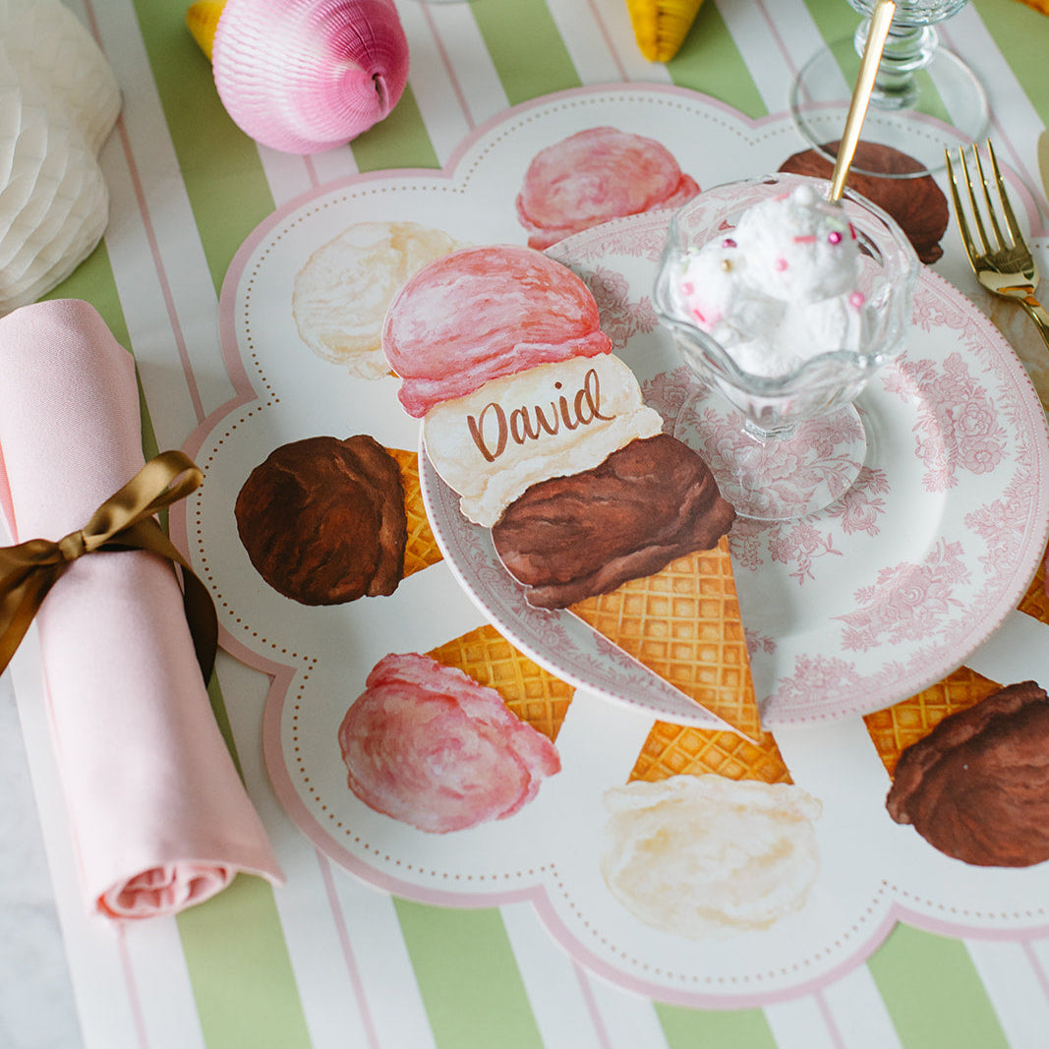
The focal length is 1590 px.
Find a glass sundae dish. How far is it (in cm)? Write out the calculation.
Position in the image: (783, 334)
Opposite edges: (777, 517), (788, 174)
Apparent size = sqrt((788 - 777)^2 + (517 - 174)^2) = 343 px
Physical size: about 11.3 cm
Depth = focal length * physical size / apparent size = 1590 * 11.3 / 343 = 52.4 cm
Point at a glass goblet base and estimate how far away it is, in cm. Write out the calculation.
Position in the image: (891, 114)
Opposite edges: (789, 97), (987, 119)
Apparent size = sqrt((987 - 789)^2 + (119 - 97)^2) = 199 px
Physical size: about 8.2 cm
Depth = focal length * physical size / apparent size = 1590 * 8.2 / 199 = 65.5 cm
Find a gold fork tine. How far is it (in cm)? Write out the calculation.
Position in the image: (959, 211)
Opposite edges: (948, 149), (973, 268)
Apparent size = sqrt((973 - 948)^2 + (268 - 149)^2) = 122 px
Physical size: about 4.7 cm
Depth = focal length * physical size / apparent size = 1590 * 4.7 / 122 = 61.3 cm
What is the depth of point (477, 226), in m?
0.627
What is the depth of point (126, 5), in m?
0.683
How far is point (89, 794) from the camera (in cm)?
48.1
